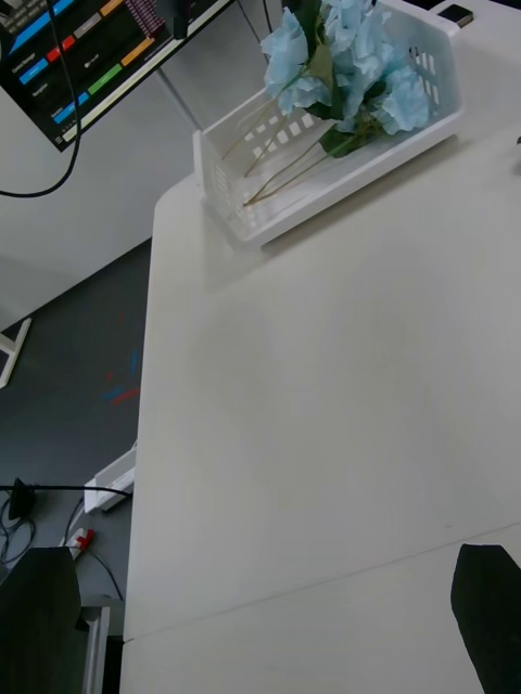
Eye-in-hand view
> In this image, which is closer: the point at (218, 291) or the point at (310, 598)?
the point at (310, 598)
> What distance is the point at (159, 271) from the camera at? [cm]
78.9 cm
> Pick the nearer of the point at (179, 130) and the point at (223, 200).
the point at (223, 200)
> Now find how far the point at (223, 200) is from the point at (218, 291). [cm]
13.6 cm
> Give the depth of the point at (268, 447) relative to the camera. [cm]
43.8 cm
